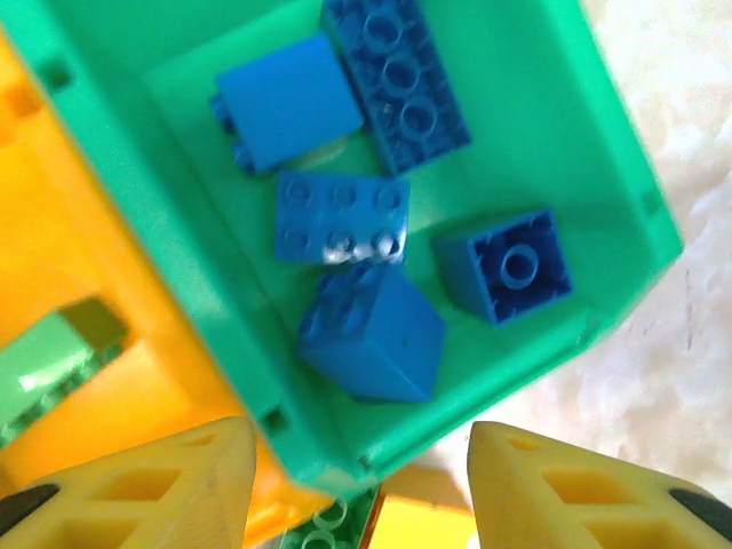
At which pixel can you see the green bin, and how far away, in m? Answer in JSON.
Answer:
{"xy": [595, 149], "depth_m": 0.119}

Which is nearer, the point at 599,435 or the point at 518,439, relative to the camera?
the point at 518,439

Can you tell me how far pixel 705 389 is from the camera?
0.721 ft

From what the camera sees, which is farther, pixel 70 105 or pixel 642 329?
pixel 642 329

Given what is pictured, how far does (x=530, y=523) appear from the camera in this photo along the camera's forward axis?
6.3 cm

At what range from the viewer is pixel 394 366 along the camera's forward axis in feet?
0.46

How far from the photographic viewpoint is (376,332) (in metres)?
0.14

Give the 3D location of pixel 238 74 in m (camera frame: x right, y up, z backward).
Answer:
(-0.038, 0.064, -0.140)

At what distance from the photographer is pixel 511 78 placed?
13.3cm

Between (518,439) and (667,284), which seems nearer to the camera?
(518,439)

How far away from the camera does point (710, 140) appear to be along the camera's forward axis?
20.5 centimetres

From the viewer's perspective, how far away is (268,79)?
0.14 metres

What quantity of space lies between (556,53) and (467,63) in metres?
0.04

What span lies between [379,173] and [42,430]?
0.17m

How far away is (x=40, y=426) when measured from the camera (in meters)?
0.17

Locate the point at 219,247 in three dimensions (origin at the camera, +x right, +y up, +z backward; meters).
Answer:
(-0.040, 0.009, -0.129)

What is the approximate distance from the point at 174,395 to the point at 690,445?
0.806 feet

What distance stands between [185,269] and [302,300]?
0.08 meters
